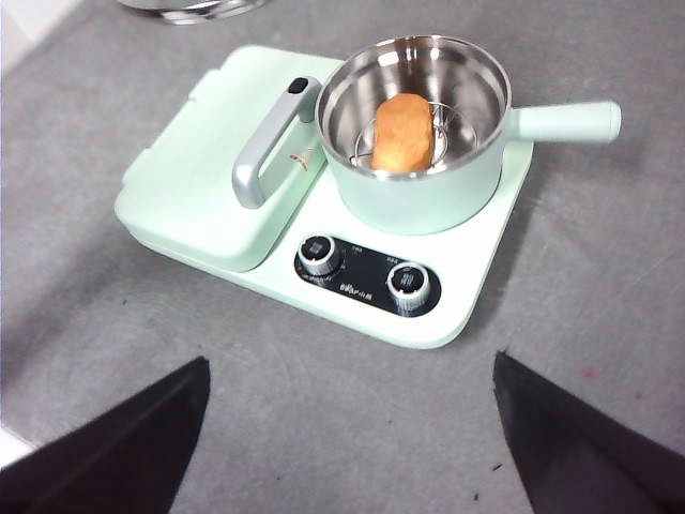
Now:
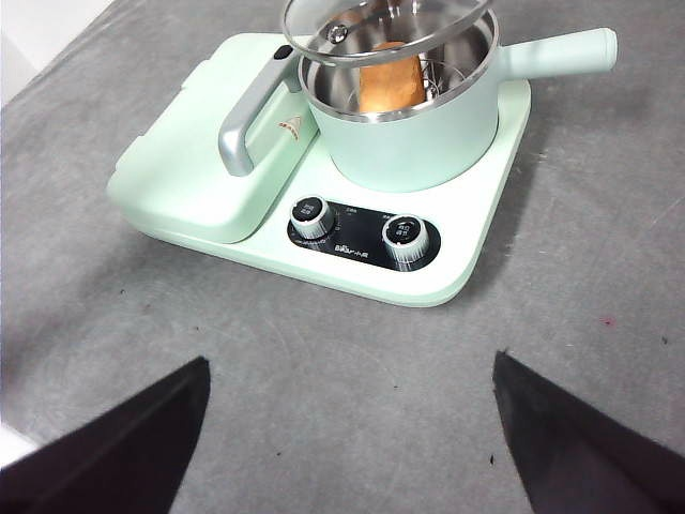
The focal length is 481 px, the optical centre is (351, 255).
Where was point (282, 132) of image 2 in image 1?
[292, 165]
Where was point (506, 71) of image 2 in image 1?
[515, 133]
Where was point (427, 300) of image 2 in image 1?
[425, 345]
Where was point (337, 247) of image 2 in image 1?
[342, 286]
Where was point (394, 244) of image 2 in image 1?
[397, 292]
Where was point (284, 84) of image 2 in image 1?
[297, 117]
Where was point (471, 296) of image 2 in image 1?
[464, 337]
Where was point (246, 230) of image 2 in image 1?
[254, 261]
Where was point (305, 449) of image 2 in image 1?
[303, 475]
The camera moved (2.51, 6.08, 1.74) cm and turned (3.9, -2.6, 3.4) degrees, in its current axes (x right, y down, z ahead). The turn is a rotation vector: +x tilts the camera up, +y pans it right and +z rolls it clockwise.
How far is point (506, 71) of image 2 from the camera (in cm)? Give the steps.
Match in image 1: (515, 133)
Lens distortion: small
Corrected for the turn = (515, 133) rotated by (-3.9, 2.6, -3.4) degrees = (530, 156)
Parallax in y = 156 − 71 = 85 px
Pixels from centre = 156 − 255 = -99 px
Depth = (focal length × move down − pixels from centre × move ahead) / parallax = (481 × 6.08 − (-99) × 1.74) / 85 = (2924.48 − (-172.26)) / 85 = 3096.74 / 85 = 36.4 cm
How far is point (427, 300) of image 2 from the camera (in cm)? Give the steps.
Match in image 1: (425, 345)
Lens distortion: small
Corrected for the turn = (425, 345) rotated by (-3.9, 2.6, -3.4) degrees = (455, 375)
Parallax in y = 375 − 300 = 75 px
Pixels from centre = 375 − 255 = 120 px
Depth = (focal length × move down − pixels from centre × move ahead) / parallax = (481 × 6.08 − 120 × 1.74) / 75 = (2924.48 − 208.8) / 75 = 2715.68 / 75 = 36.2 cm
